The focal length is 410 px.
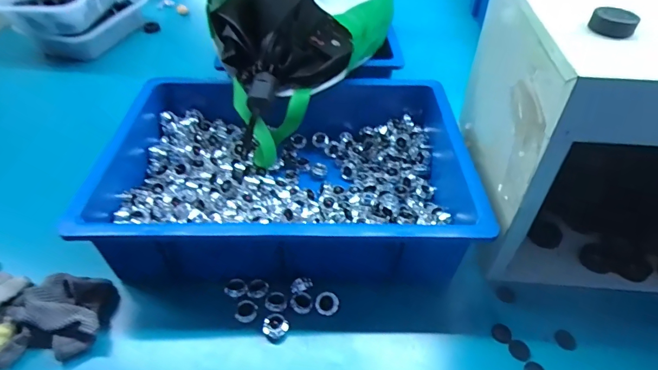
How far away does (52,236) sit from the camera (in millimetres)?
766

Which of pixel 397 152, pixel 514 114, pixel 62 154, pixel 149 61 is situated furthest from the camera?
pixel 149 61

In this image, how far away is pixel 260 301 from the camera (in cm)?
46.5

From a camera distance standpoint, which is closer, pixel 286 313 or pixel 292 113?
pixel 286 313

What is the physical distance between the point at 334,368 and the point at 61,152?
0.81 metres

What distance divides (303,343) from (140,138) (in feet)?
1.18

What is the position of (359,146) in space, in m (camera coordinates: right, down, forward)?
(0.048, -0.061, 0.655)

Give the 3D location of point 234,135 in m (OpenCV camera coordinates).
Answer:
(-0.148, -0.078, 0.643)

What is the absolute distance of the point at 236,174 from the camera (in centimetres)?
58.5

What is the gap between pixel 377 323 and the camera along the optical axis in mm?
467

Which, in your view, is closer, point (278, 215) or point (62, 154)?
point (278, 215)

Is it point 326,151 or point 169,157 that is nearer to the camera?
point 169,157

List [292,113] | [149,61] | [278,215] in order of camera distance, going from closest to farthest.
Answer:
[278,215], [292,113], [149,61]

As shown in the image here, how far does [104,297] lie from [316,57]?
1.431ft

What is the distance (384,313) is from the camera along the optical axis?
47.0cm

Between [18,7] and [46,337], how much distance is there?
667mm

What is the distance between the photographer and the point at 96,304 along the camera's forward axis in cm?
44.5

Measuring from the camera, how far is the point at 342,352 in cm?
44.3

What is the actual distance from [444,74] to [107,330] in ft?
1.98

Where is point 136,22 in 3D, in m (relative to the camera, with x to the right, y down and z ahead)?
(-0.476, -0.402, 1.014)

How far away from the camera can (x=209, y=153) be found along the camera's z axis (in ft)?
2.00

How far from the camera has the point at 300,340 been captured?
447 millimetres

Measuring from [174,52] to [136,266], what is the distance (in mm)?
984
